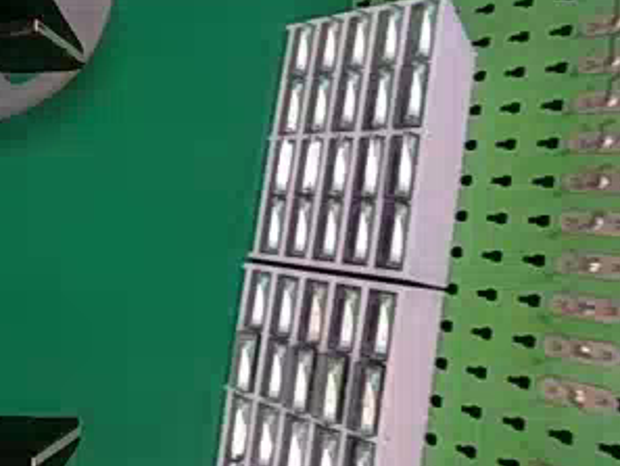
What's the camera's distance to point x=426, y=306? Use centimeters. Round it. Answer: 54 cm
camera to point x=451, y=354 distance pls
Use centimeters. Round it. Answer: 59 cm
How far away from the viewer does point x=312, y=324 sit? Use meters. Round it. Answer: 0.52 m
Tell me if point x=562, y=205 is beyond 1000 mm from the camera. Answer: nope
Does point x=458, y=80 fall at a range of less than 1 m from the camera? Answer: yep
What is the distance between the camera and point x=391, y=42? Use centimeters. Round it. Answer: 53 cm
